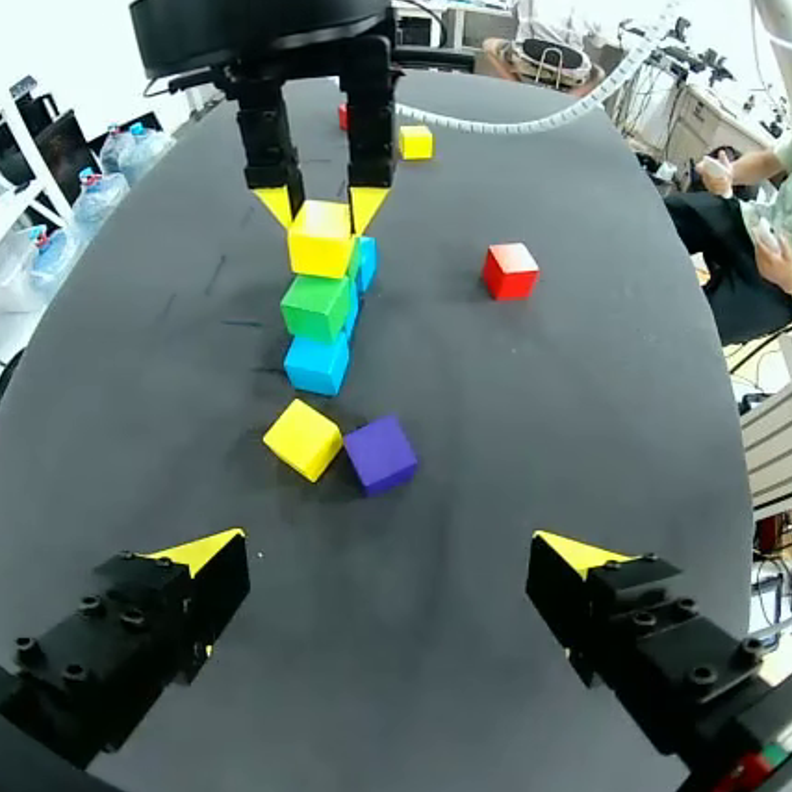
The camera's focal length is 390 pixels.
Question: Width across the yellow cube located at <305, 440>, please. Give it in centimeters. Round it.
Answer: Approx. 4 cm

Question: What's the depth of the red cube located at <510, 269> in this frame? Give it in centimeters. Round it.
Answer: Approx. 25 cm

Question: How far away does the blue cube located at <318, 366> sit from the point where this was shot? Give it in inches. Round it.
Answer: Approx. 9 in

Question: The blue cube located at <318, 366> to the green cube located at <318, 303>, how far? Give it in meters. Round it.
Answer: Approx. 0.04 m

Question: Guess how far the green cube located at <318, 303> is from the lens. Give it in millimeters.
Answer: Approx. 206 mm

